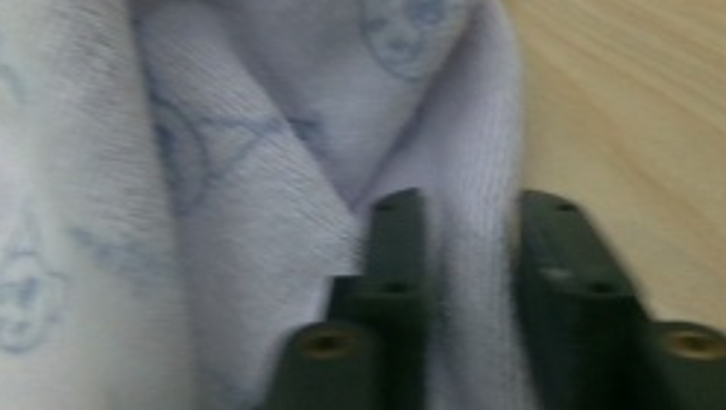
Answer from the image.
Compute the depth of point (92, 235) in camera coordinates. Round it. 10 centimeters
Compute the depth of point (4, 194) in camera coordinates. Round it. 12 centimeters
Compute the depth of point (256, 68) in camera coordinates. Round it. 13 centimeters
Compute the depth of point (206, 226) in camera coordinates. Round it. 11 centimeters
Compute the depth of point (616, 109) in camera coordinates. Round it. 13 centimeters
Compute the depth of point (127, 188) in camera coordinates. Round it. 10 centimeters
